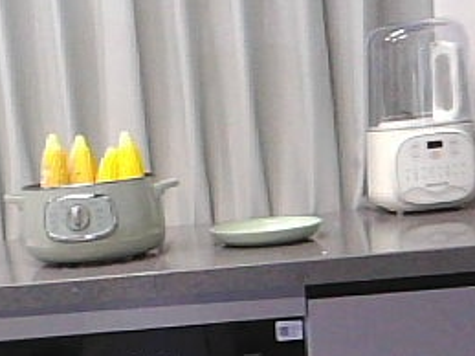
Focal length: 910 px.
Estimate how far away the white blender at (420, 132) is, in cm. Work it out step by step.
Actual span ≈ 35.4 cm
Endpoints: (420, 22), (420, 208)
Apparent span = 208 − 22 = 186 px
Distance = focal length × actual span / apparent span = 910 × 35.4 / 186 = 173.2 cm
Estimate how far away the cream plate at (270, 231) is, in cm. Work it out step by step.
Actual span ≈ 18.3 cm
Endpoints: (211, 231), (314, 231)
Apparent span = 314 − 211 = 103 px
Distance = focal length × actual span / apparent span = 910 × 18.3 / 103 = 161.7 cm
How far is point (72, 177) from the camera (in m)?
1.62
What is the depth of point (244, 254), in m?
1.47
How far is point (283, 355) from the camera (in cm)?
140.0
